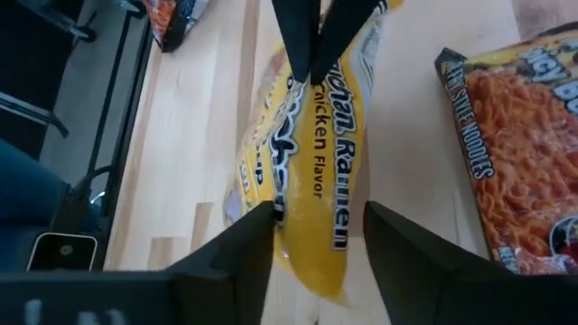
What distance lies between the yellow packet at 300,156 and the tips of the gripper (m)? 0.024 metres in a straight line.
